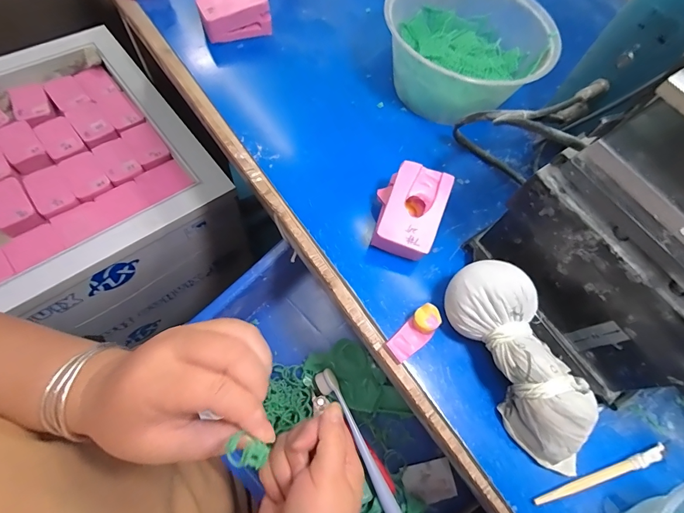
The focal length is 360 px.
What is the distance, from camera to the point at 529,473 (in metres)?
0.249

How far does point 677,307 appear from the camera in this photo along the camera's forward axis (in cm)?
19.4

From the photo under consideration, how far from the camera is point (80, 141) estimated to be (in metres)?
0.520

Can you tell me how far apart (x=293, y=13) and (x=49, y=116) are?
0.406m

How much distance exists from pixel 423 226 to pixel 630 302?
14.0 centimetres

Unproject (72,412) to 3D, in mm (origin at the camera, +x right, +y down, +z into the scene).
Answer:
(-160, 93, 212)

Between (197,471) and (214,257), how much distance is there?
36.4 centimetres

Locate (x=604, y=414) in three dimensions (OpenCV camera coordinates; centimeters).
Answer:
(20.0, 12.0, 27.1)

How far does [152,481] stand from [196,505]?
59 millimetres

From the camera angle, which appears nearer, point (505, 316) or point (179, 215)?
point (505, 316)

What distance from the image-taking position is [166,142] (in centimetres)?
54.0

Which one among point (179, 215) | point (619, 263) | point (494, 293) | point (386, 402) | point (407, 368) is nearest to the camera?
point (619, 263)

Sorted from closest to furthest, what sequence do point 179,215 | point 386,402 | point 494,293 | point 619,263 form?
point 619,263 < point 494,293 < point 386,402 < point 179,215

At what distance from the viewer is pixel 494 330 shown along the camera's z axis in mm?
250

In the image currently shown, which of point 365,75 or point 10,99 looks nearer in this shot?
point 365,75

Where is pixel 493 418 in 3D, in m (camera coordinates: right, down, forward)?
(0.111, 0.119, 0.261)

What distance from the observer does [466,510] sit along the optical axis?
343 mm

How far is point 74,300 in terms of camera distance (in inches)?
18.05

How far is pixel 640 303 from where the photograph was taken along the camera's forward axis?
20.8cm

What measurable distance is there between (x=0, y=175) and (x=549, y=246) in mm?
656

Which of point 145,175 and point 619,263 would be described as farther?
point 145,175

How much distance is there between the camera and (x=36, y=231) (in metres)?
0.468

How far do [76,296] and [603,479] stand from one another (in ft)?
1.871
